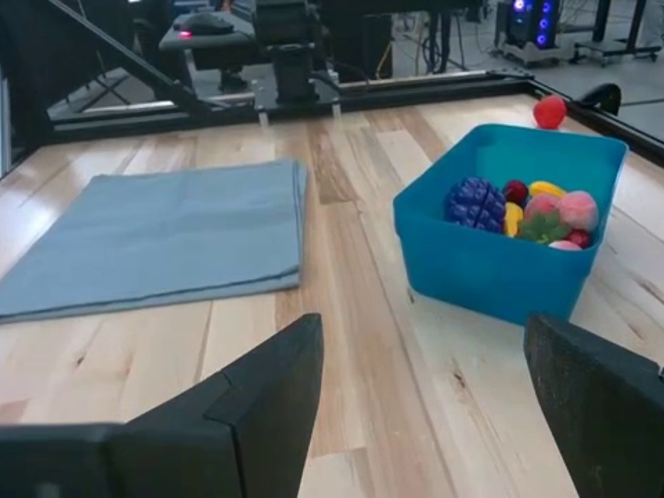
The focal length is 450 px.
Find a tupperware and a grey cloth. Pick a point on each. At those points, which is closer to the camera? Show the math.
Tupperware: at (491, 270), depth ≈ 26.9 cm
Grey cloth: at (147, 235), depth ≈ 39.4 cm
Depths: 26.9 < 39.4
Answer: tupperware
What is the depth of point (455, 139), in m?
0.572
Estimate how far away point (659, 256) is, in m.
0.344
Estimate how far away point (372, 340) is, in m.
0.283
